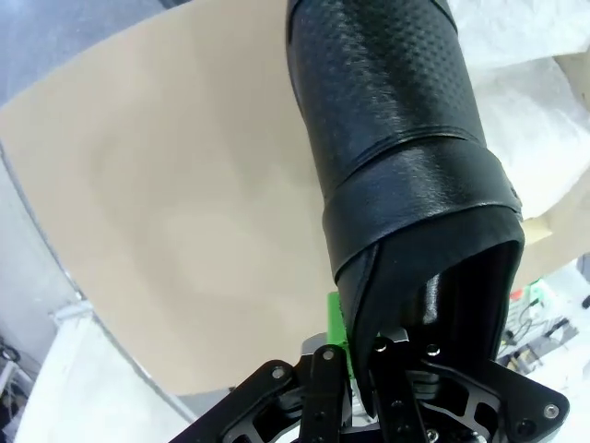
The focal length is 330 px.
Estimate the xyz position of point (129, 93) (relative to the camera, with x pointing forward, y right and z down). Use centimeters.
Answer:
(32.2, -18.7, -14.9)

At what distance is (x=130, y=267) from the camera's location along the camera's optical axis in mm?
431

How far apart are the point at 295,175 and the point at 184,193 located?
0.448ft

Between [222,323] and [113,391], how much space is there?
155.2 cm

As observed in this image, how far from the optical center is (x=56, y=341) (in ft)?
4.703

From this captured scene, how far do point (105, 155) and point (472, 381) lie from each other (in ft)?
1.347

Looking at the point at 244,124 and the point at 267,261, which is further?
the point at 267,261

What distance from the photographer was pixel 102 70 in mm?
302

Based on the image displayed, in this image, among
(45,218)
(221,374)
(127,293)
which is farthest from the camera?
(221,374)

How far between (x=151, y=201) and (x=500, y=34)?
43.2cm

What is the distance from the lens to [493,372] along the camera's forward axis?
0.084 meters

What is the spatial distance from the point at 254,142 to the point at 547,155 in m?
0.350

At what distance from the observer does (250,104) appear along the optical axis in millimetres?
351

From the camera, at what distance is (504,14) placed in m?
0.226

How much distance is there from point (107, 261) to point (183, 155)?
0.198 m

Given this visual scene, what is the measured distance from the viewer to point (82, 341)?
1.406 m

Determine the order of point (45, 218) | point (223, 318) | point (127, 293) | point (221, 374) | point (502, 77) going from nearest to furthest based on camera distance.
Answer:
point (502, 77)
point (45, 218)
point (127, 293)
point (223, 318)
point (221, 374)

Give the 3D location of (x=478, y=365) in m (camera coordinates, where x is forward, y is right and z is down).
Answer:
(0.088, 0.057, 0.044)

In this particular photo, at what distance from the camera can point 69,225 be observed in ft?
1.264

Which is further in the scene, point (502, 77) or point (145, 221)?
point (145, 221)

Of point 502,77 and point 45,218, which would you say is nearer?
point 502,77

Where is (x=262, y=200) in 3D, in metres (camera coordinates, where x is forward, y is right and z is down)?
(0.411, -0.042, -0.032)

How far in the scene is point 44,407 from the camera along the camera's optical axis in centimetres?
103.4
